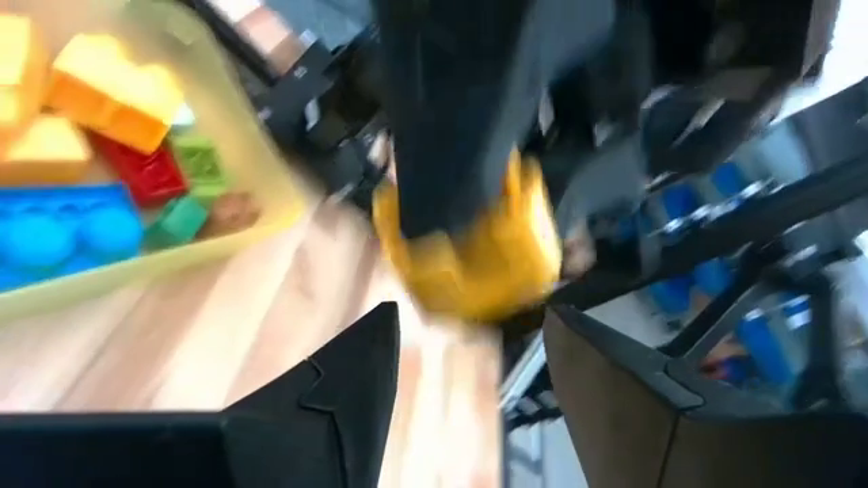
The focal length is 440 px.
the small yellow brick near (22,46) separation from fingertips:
28.2 centimetres.
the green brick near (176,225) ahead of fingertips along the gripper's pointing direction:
18.0 centimetres.
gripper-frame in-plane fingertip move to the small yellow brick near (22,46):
22.5 centimetres to the left, 7.6 centimetres up.
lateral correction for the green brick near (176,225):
Left.
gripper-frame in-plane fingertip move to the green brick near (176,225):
18.3 centimetres to the left, 3.0 centimetres down.
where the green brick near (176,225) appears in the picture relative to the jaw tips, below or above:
Above.
